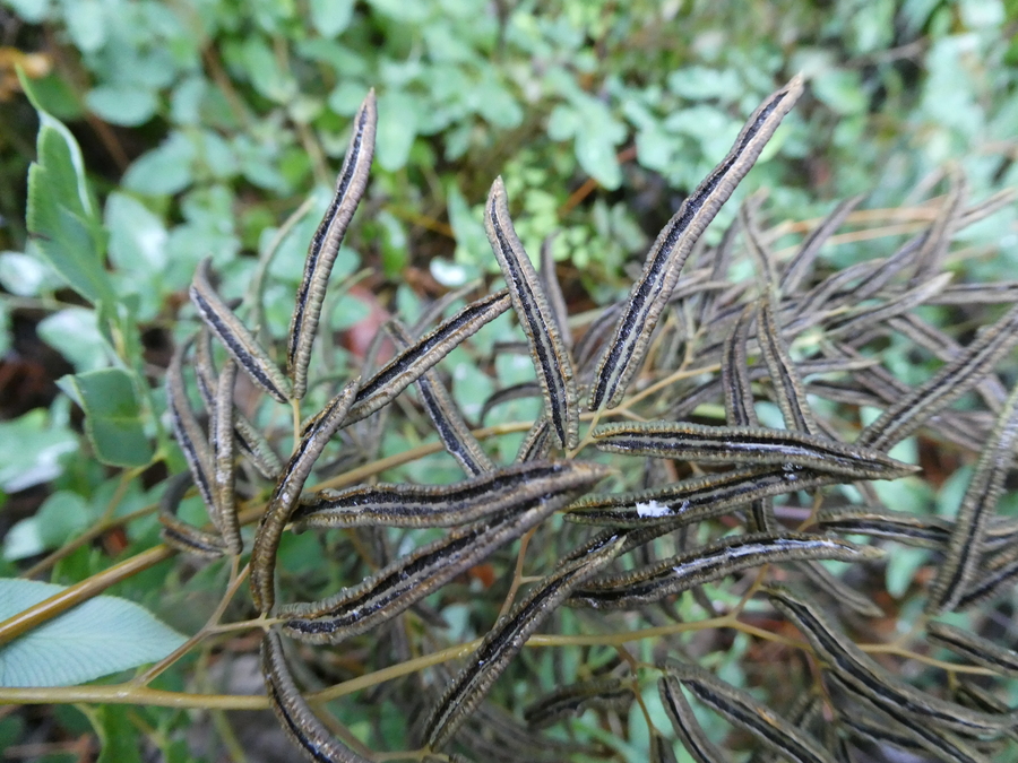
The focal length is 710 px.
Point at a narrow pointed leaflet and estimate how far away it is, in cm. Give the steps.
Pixel: (680, 249)
Endpoints: (589, 407), (795, 77)
Size in pixels = √((795 − 589)² + (407 − 77)²) = 389 px
Actual size ≈ 4.3 cm
Distance from the camera = focal length × actual size / size in pixels = 710 × 4.3 / 389 = 7.8 cm
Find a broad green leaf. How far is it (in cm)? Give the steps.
Pixel: (66, 217)
Endpoints: (41, 129), (91, 301)
Size in pixels = √((91 − 41)² + (301 − 129)²) = 179 px
Actual size ≈ 2.7 cm
Distance from the camera = focal length × actual size / size in pixels = 710 × 2.7 / 179 = 10.7 cm
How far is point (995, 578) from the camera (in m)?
0.09
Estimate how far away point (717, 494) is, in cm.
8.0
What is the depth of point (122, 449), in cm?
11.1
